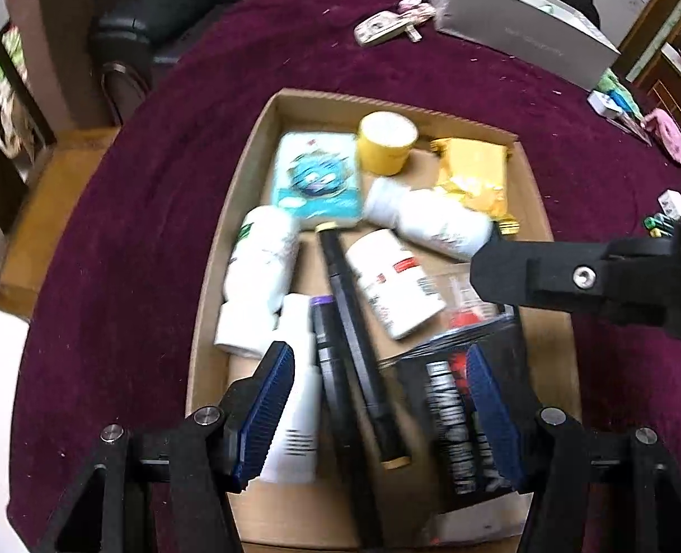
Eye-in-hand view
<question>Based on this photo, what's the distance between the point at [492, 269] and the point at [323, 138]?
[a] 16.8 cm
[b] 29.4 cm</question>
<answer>[a] 16.8 cm</answer>
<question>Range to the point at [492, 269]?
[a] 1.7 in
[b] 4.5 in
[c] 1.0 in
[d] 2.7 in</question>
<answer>[b] 4.5 in</answer>
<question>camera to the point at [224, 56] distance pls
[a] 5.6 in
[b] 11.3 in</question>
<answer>[b] 11.3 in</answer>
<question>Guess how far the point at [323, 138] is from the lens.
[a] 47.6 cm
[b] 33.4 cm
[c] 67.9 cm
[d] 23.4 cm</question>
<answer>[d] 23.4 cm</answer>
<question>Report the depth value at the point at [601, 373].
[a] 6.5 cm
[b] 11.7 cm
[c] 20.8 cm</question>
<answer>[c] 20.8 cm</answer>
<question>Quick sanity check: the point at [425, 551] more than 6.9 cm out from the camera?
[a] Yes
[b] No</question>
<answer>[a] Yes</answer>
